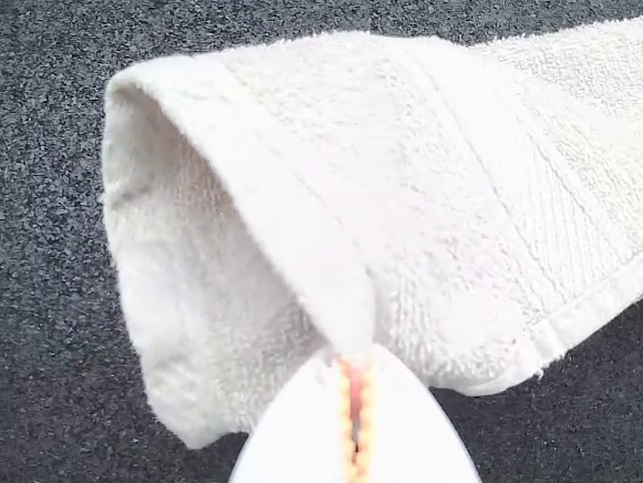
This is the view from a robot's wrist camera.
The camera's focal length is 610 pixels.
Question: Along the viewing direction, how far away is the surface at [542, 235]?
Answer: 14.9 cm.

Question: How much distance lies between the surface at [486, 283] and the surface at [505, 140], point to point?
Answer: 4.1 cm.

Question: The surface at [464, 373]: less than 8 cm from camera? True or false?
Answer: False.

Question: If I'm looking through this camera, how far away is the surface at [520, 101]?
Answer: 16.4 cm.

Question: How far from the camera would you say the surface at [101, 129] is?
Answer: 19.7 cm.

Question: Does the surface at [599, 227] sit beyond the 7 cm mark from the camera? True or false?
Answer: True.

